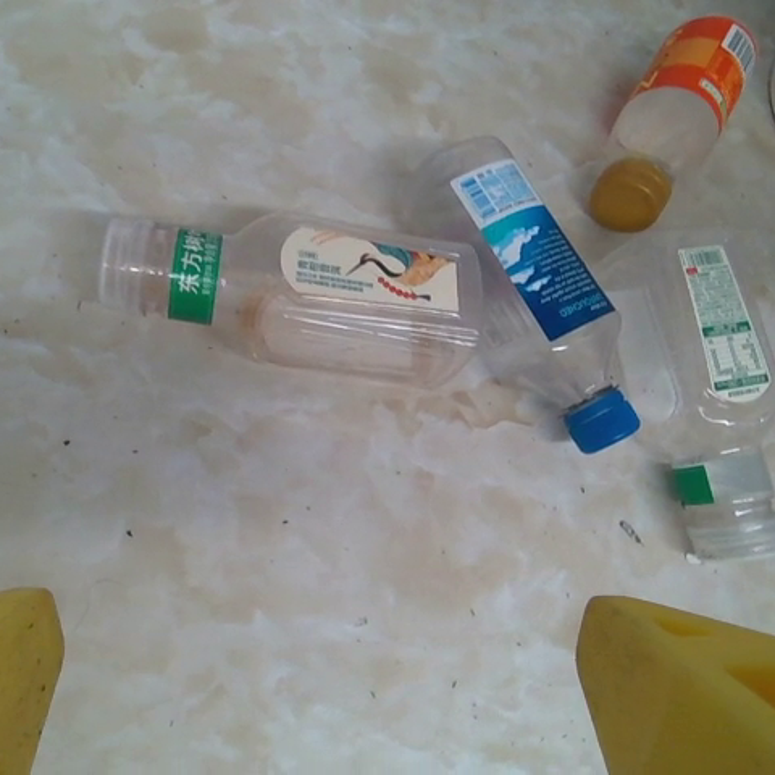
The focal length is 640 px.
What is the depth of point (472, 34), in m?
0.423
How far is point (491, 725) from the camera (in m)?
0.267
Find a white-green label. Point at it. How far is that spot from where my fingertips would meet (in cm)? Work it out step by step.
Where the fingertips would meet: pixel (320, 624), depth ~ 9.4 cm
White-green label: pixel (737, 364), depth ~ 29.3 cm
Ahead = object depth - fingertip depth = 29.3 - 9.4 = 19.9 cm
Right of the fingertips ~ 19.6 cm
Down from the fingertips ~ -4.8 cm
Straight-line distance = sqrt(ahead**2 + right**2 + down**2) = sqrt(19.9**2 + 19.6**2 + (-4.8)**2) = 28.3 cm
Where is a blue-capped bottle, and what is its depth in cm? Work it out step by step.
Position in the image: (549, 331)
Opposite edges: (430, 157), (620, 440)
Apparent span = sqrt((620 - 430)**2 + (440 - 157)**2) = 341 px
True span ~ 16.3 cm
Depth = focal length * true span / apparent span = 640 * 16.3 / 341 = 30.6 cm
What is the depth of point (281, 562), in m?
0.272
